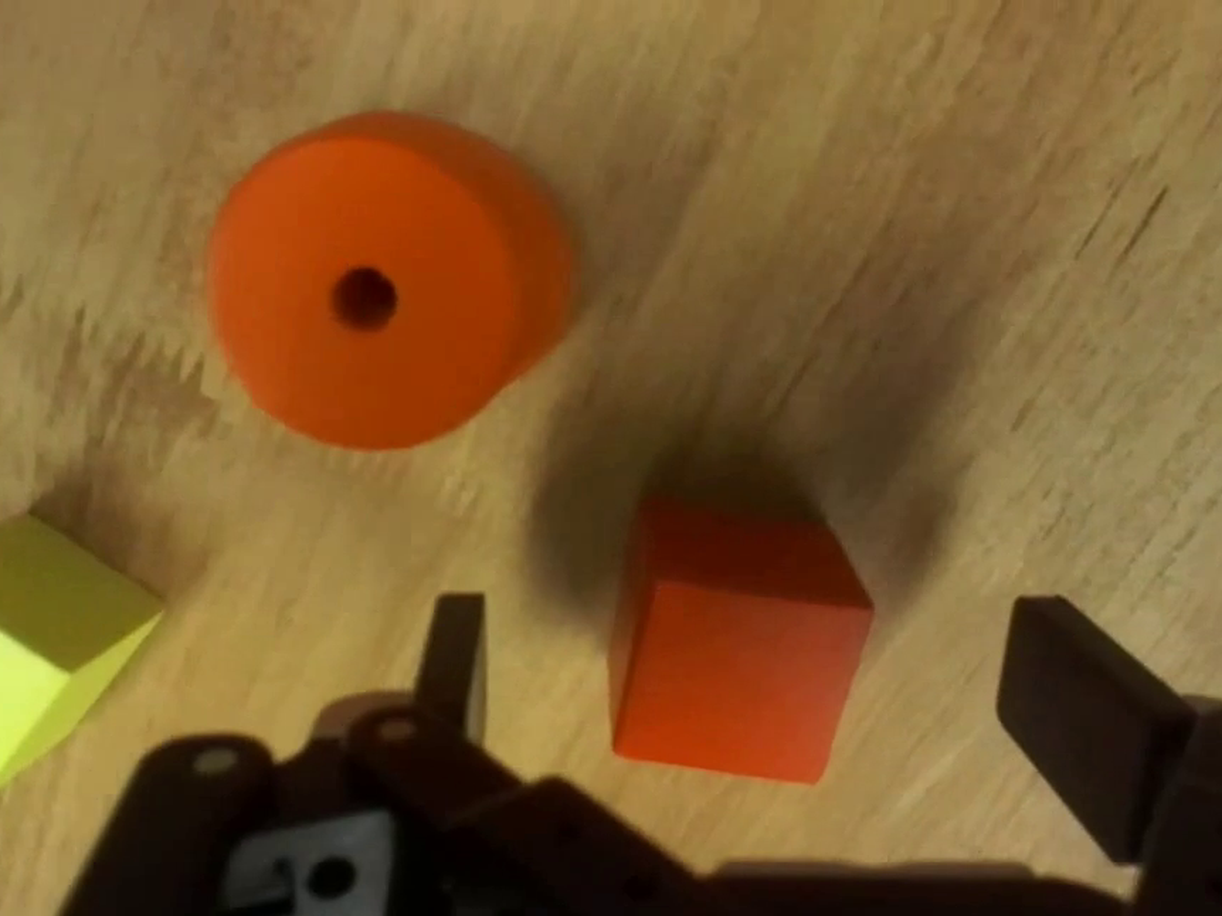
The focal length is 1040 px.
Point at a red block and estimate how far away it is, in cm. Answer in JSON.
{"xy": [739, 682], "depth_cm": 14.8}
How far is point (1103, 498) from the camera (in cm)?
17.0
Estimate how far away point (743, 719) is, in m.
0.15
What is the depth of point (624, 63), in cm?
14.5
